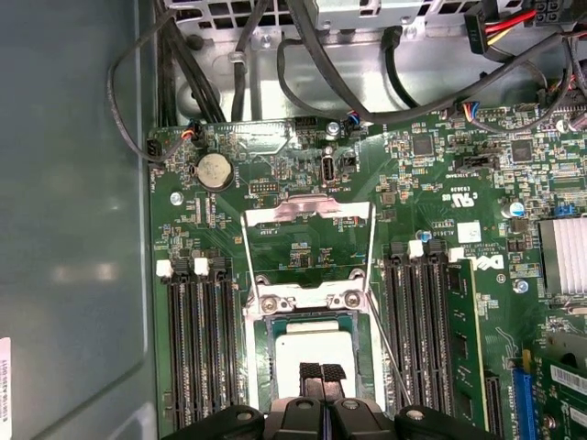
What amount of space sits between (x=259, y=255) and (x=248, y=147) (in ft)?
0.21

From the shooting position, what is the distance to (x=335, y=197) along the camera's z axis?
0.695 feet

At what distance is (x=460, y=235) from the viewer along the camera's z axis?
0.685ft

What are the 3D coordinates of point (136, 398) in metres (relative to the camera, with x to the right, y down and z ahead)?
(-0.081, 0.089, 0.185)

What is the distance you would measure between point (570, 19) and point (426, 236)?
4.77 inches

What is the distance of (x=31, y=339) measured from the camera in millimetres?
118

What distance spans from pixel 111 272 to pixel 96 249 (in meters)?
0.02

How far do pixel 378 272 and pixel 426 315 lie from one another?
35 mm

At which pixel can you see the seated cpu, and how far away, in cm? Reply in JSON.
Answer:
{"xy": [314, 346], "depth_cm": 19.7}

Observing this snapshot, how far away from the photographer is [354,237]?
0.21 m

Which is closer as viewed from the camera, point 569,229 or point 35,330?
point 35,330

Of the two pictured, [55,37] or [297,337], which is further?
[297,337]

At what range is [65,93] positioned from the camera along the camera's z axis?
14.3cm

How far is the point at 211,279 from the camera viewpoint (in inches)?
7.96

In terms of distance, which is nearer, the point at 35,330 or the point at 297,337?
the point at 35,330

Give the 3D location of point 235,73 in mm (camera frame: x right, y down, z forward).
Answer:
(-38, -98, 234)

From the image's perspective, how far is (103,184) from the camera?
169 millimetres

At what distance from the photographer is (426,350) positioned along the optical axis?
202 millimetres
